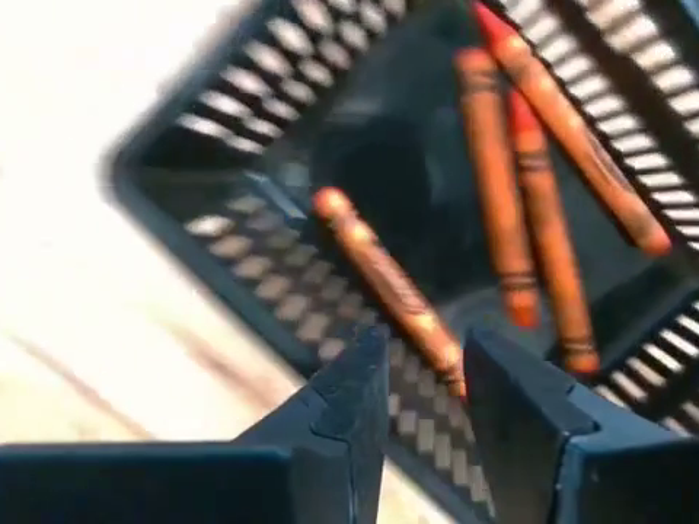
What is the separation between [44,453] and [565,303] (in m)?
0.143

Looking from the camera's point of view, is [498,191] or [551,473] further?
[498,191]

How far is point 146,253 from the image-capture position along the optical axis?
158 millimetres

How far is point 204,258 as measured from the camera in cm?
10.3

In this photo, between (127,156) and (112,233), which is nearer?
(127,156)

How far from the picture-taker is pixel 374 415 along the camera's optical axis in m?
0.076

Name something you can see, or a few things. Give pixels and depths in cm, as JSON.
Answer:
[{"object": "orange crayon", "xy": [379, 284], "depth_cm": 14.5}]

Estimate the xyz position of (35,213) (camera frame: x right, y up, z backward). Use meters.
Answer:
(-0.098, 0.015, -0.156)

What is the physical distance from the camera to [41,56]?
5.77 inches

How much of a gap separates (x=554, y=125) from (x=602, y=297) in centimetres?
5.9

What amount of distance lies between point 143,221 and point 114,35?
79mm

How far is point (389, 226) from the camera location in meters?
0.149

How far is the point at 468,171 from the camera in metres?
0.144

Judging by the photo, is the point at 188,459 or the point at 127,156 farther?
the point at 127,156

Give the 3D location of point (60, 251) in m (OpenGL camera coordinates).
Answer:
(-0.092, 0.003, -0.159)

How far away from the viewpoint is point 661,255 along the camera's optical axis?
0.478ft

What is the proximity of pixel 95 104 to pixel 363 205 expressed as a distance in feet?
0.284

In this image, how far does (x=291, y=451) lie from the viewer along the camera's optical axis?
35 millimetres
